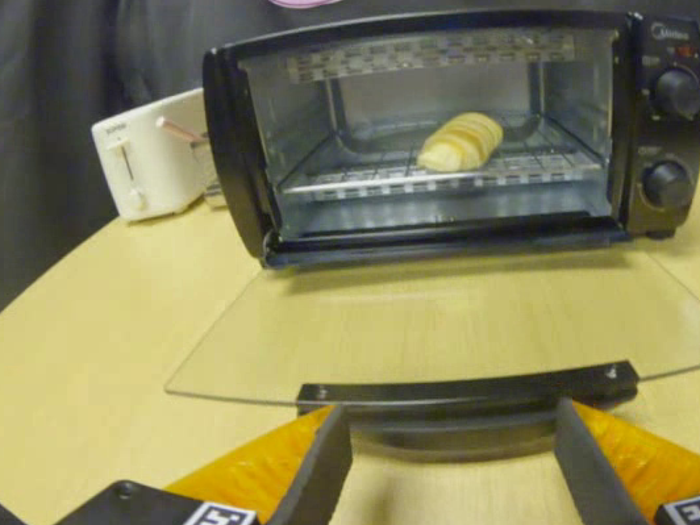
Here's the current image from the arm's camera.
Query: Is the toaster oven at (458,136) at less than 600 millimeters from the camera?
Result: Yep.
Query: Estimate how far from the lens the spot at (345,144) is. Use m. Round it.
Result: 0.45 meters.
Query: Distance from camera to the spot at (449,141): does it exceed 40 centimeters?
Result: Nope.
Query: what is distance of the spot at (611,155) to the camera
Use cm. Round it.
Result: 25 centimeters.
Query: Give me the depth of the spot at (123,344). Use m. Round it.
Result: 0.34 meters.
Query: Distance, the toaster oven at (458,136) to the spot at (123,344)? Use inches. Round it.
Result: 13 inches.
